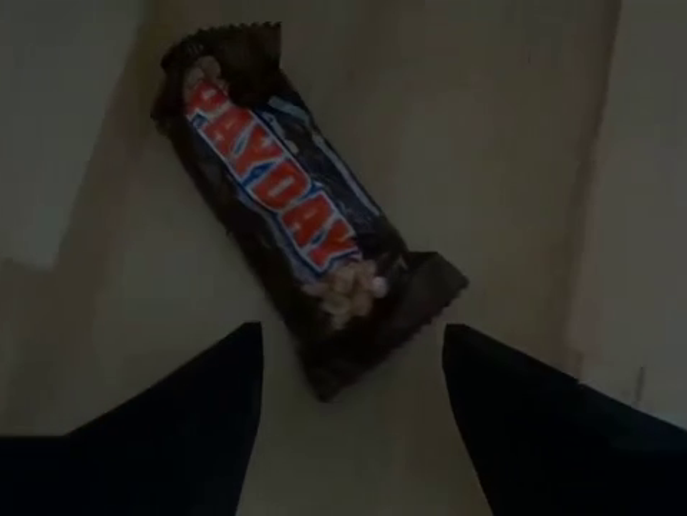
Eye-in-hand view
Quick one: depth of the surface at <338, 231>?
(A) 0.044 m (B) 0.069 m (C) 0.166 m (D) 0.107 m
(D)
Distance of the dark brown candy bar at <298, 215> from the lens?
(A) 0.152 m (B) 0.107 m
(B)
Of the surface at <603, 63> and the surface at <276, 222>, which lies nearer to the camera?
(A) the surface at <276, 222> (B) the surface at <603, 63>
(A)
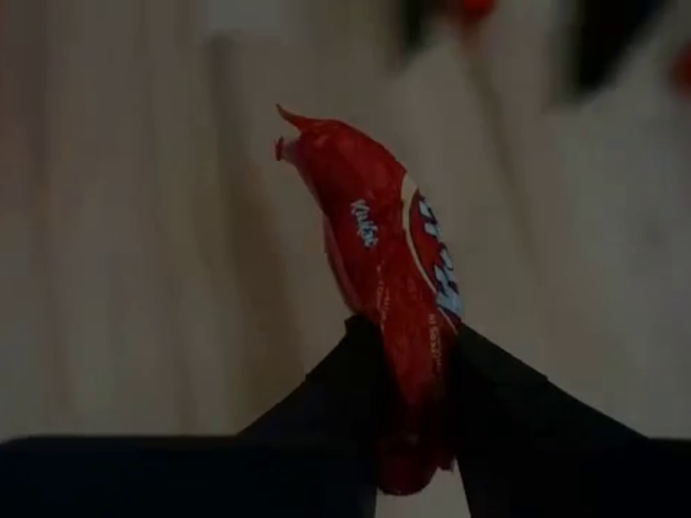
Quick one: depth of the surface at <328, 402>?
(A) 0.067 m (B) 0.040 m (C) 0.024 m
(A)
Distance of the red candy bar at <402, 274> from the lens?
(A) 0.190 m (B) 0.041 m (C) 0.088 m
(C)
Of the surface at <615, 151> and the surface at <64, 107>, which lies nearer to the camera?
(A) the surface at <615, 151> (B) the surface at <64, 107>
(B)
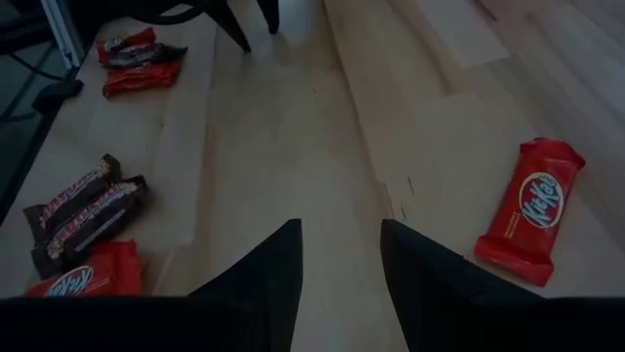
Quick one: depth of the red bar at <532, 209>?
(A) 0.177 m (B) 1.064 m (C) 0.586 m (D) 0.322 m
(A)
Distance of the surface at <403, 51> from the lens?
(A) 0.178 m (B) 0.294 m
(B)
Of the surface at <194, 103> and the surface at <84, 236>, which lies nearer to the camera?
(A) the surface at <84, 236> (B) the surface at <194, 103>
(A)
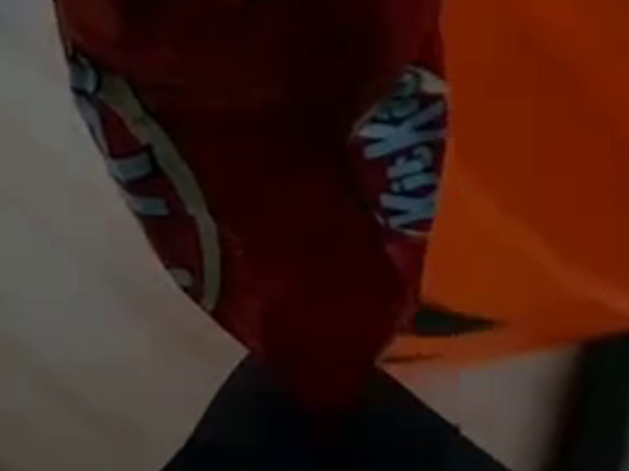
Quick one: depth of the red candy at <247, 78>?
(A) 0.069 m (B) 0.044 m
(A)
Distance of the surface at <545, 464> from the lens?
(A) 0.300 m (B) 0.427 m
(A)
Of the surface at <521, 404> and the surface at <204, 119>, which lies nearer to the camera?
(A) the surface at <204, 119> (B) the surface at <521, 404>
(A)
